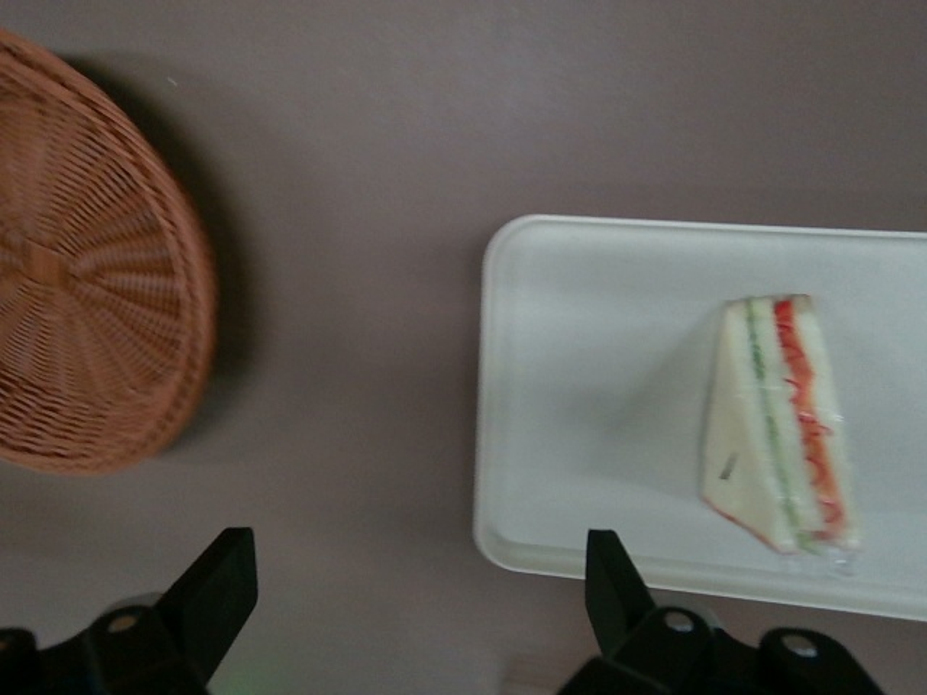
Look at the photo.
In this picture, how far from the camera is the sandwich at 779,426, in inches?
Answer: 11.7 in
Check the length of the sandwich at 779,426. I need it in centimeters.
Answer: 14.7 cm
